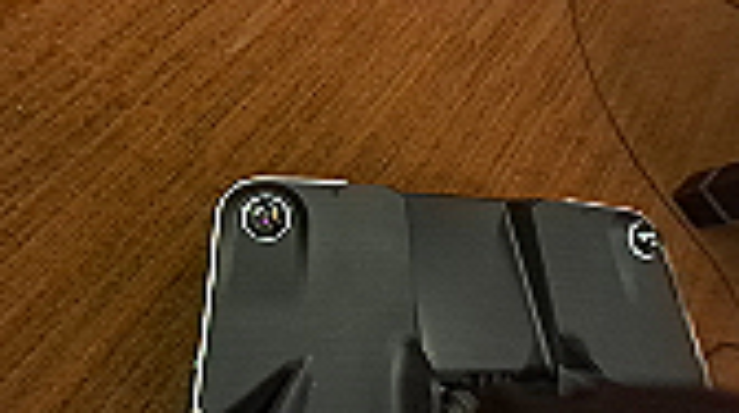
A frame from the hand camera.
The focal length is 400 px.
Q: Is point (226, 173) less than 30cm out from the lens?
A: No
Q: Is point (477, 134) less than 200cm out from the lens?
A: Yes
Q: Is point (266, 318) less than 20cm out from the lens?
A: No
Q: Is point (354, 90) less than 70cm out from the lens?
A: No
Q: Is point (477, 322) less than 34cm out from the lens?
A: No
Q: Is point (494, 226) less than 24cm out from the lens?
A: No
